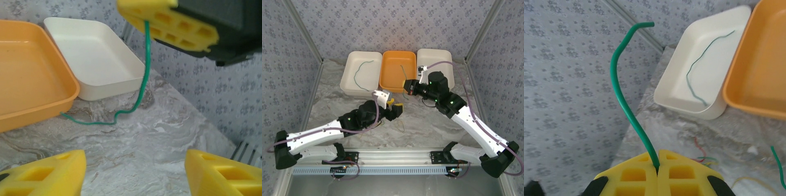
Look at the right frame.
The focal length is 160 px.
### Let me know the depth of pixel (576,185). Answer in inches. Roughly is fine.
27

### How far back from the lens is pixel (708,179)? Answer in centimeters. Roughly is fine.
6

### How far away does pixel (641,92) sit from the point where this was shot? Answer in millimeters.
864

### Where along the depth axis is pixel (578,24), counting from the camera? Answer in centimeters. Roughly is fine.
66

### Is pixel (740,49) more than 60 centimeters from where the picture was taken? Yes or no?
no

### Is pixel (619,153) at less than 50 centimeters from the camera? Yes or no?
no

